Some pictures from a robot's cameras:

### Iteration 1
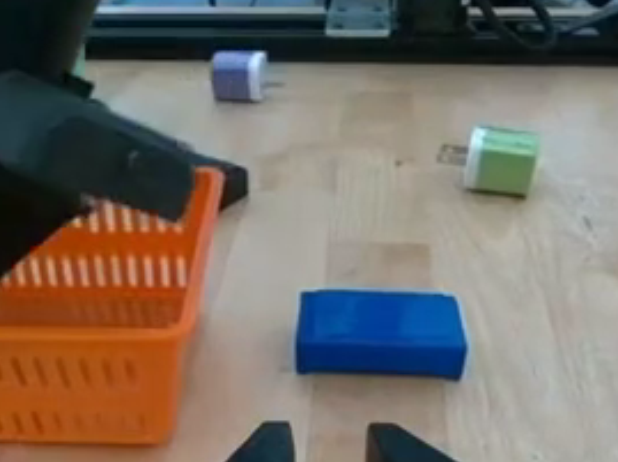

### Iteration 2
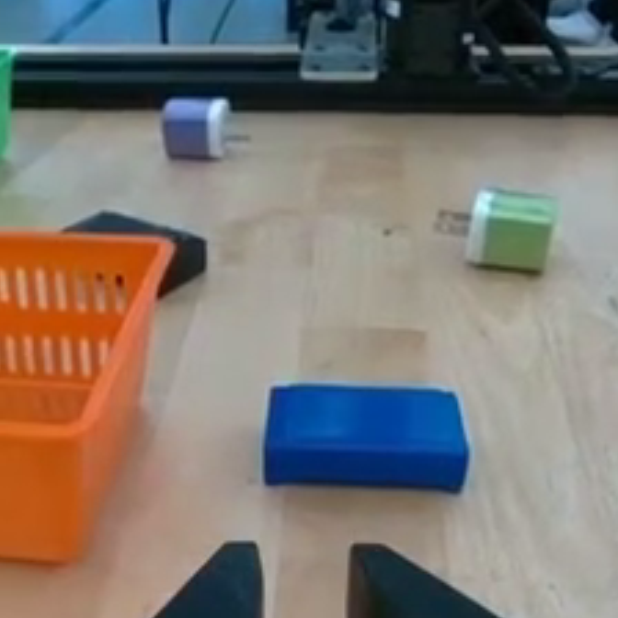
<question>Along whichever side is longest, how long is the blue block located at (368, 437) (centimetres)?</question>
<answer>6.1 cm</answer>
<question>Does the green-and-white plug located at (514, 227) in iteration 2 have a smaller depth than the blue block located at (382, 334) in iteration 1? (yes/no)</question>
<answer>no</answer>
